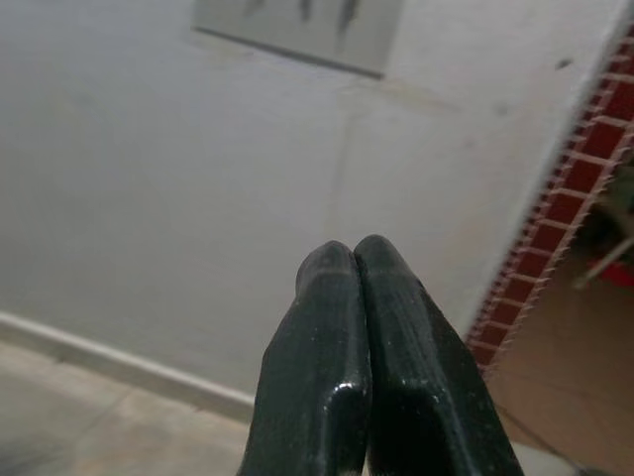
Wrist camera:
Input: Quick one: the spot at pixel [332, 341] or the spot at pixel [410, 59], which is farther out from the camera?
Output: The spot at pixel [410, 59], I'd say.
Input: What's the distance from my viewpoint to the spot at pixel [207, 25]?
Output: Around 58.8 cm.
Input: Less than 20 cm between the lens and the spot at pixel [480, 139]? Answer yes or no.
Output: no
Input: Is the spot at pixel [496, 43] more in the foreground than the spot at pixel [222, 406]? Answer yes or no.
Output: yes
Input: The spot at pixel [222, 406] from the spot at pixel [496, 43], distance?
Output: The distance is about 90.0 cm.
Input: From where this photo was taken, how far away is the spot at pixel [302, 43]?
Output: I'd say 57.3 cm.
Input: What distance is there between the spot at pixel [332, 341] and the spot at pixel [410, 59]?
Output: That's roughly 57.6 cm.
